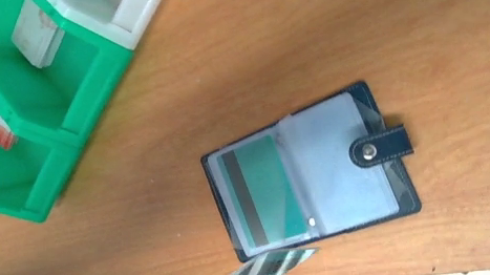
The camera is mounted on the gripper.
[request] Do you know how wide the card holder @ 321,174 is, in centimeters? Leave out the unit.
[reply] 9.9
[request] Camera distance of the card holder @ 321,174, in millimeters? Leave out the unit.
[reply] 319
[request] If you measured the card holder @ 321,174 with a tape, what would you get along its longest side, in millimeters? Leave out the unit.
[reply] 163
